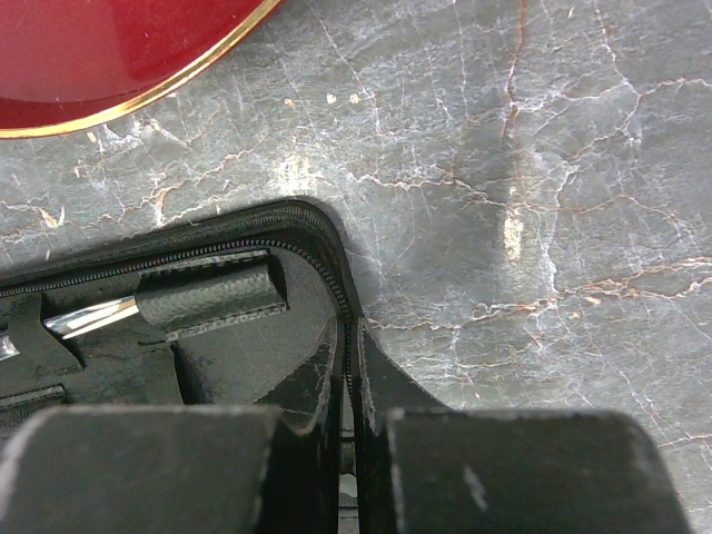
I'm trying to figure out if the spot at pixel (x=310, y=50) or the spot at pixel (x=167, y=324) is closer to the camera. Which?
the spot at pixel (x=310, y=50)
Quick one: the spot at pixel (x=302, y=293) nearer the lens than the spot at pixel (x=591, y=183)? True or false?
false
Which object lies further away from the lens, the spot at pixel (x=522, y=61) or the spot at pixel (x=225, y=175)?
the spot at pixel (x=225, y=175)
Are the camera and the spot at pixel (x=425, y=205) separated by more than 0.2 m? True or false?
false
